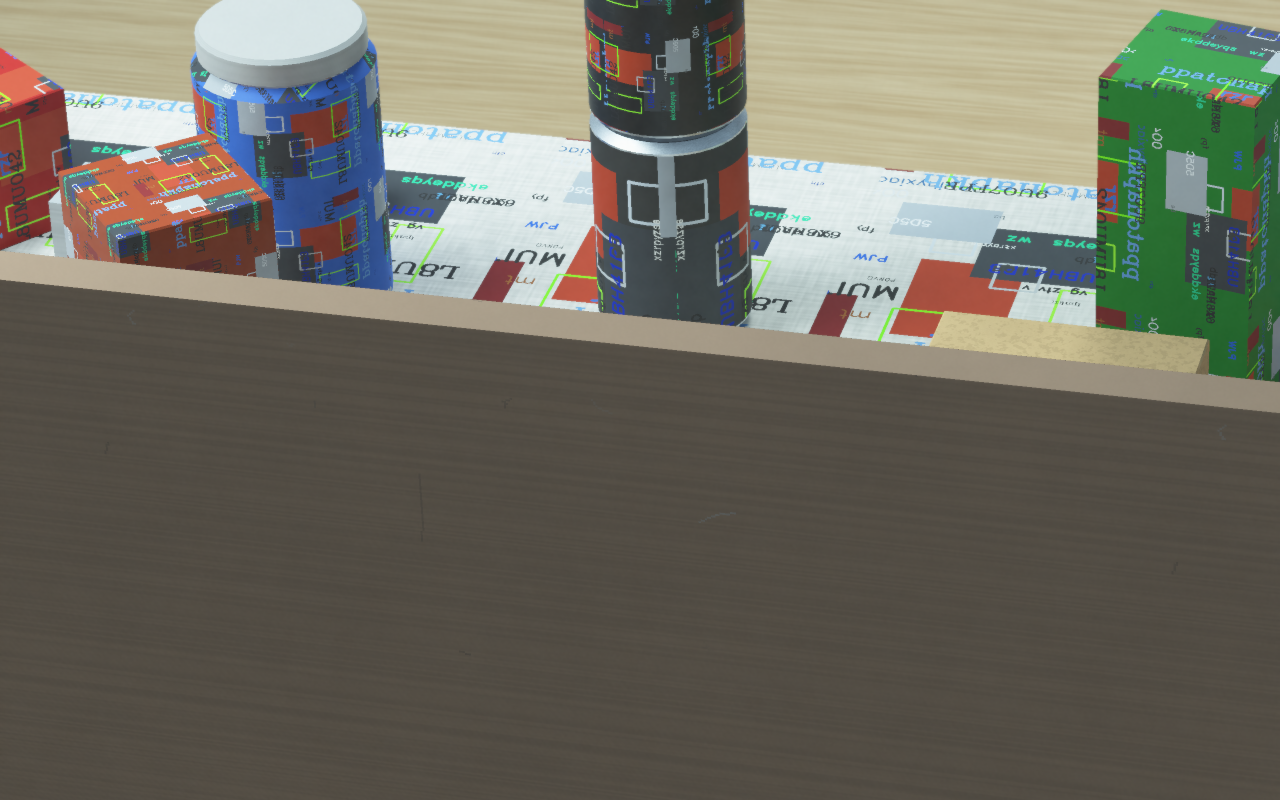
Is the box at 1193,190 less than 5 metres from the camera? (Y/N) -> Y.
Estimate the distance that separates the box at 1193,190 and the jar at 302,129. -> 0.42 metres.
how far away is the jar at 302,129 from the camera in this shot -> 2.27 metres.
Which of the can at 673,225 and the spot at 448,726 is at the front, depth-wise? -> The spot at 448,726.
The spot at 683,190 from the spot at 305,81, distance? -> 0.18 metres.
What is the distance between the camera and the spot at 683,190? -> 2.27 metres.
